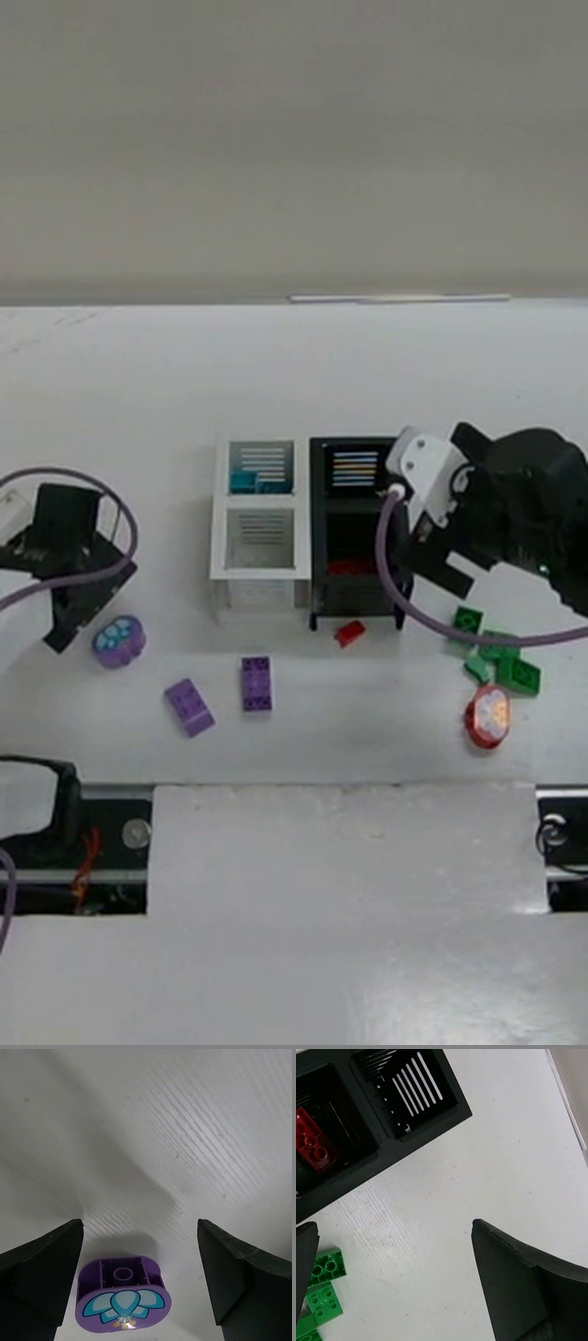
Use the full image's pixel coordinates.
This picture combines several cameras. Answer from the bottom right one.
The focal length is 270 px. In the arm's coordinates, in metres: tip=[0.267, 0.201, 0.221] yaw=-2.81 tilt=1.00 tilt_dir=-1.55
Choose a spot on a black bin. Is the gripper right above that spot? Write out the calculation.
Black bin: at (321, 1196)
Where the gripper would land: (331, 1216)
Offset right in the image ~ -0.030 m
Offset up in the image ~ 0.019 m
Image right, in the arm's axes = (cos(yaw), sin(yaw)) = (cos(-2.81), sin(-2.81)) = (-0.946, -0.326)
Image up, in the arm's axes = (-sin(yaw), cos(yaw)) = (0.326, -0.946)
Move = offset right * image right + offset up * image up = -0.030 * (-0.946, -0.326) + 0.019 * (0.326, -0.946) = (0.035, -0.008) m
Goal = tip + move = (0.267, 0.201) + (0.035, -0.008) = (0.302, 0.193) m
Distance to move = sqrt(0.035**2 + (-0.008)**2) = 0.036 m
Lined up (within 0.02 m)? 0.036 >= 0.02, so no
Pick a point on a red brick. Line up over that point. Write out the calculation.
Red brick: at (308, 1139)
Where the gripper would land: (331, 1216)
Offset right in the image ~ -0.031 m
Offset up in the image ~ 0.084 m
Image right, in the arm's axes = (cos(yaw), sin(yaw)) = (cos(-2.81), sin(-2.81)) = (-0.946, -0.326)
Image up, in the arm's axes = (-sin(yaw), cos(yaw)) = (0.326, -0.946)
Move = offset right * image right + offset up * image up = -0.031 * (-0.946, -0.326) + 0.084 * (0.326, -0.946) = (0.057, -0.069) m
Goal = tip + move = (0.267, 0.201) + (0.057, -0.069) = (0.324, 0.132) m
Distance to move = sqrt(0.057**2 + (-0.069)**2) = 0.089 m
Lined up already (within 0.02 m)? 0.089 >= 0.02, so no
